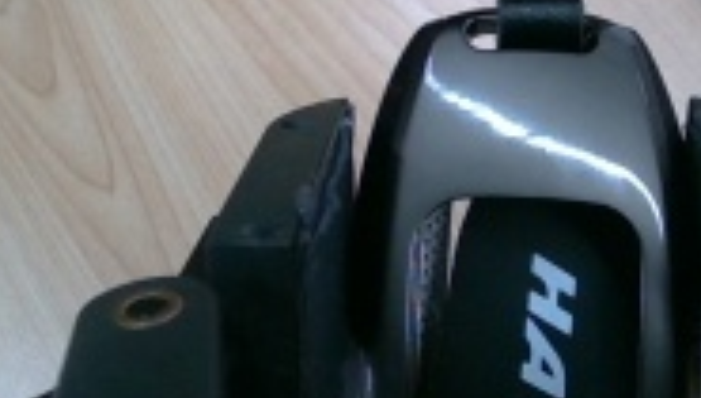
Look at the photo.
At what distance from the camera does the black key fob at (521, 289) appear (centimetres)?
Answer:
8 cm.
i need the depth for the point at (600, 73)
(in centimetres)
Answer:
9 cm.
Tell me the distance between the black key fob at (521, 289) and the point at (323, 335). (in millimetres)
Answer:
My estimate is 20 mm.
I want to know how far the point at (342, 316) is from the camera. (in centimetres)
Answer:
9 cm.
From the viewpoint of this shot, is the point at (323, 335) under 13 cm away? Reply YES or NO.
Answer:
YES
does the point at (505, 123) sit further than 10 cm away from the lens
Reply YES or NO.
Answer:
NO
